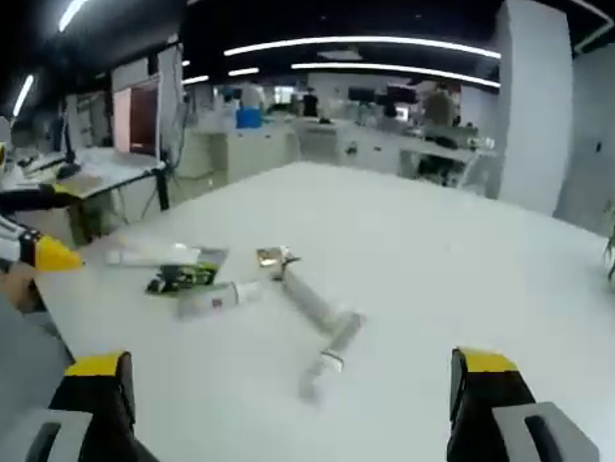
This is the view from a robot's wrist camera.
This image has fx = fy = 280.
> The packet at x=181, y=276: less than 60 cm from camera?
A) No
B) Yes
B)
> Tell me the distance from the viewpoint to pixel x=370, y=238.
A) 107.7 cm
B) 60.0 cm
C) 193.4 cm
B)
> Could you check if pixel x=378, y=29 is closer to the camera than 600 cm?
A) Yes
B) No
A)
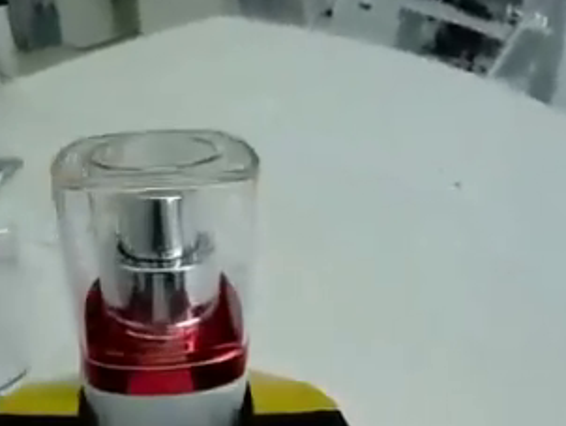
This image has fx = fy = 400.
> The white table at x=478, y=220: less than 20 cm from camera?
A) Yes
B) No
B)
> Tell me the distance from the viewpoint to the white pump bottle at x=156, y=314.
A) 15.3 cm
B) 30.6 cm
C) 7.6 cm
C)
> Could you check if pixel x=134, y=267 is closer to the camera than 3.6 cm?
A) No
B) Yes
A)
